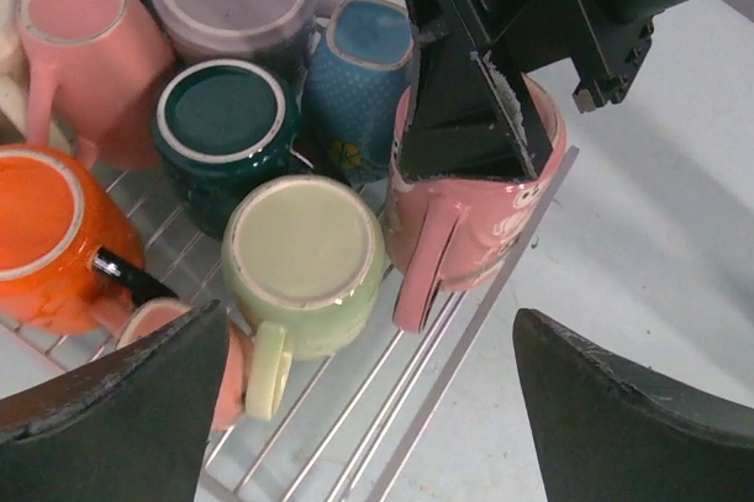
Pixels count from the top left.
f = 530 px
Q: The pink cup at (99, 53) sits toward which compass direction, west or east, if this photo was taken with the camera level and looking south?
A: east
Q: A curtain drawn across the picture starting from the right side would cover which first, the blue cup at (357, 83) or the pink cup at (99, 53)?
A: the blue cup
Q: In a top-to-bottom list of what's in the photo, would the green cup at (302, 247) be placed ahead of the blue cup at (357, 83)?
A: no
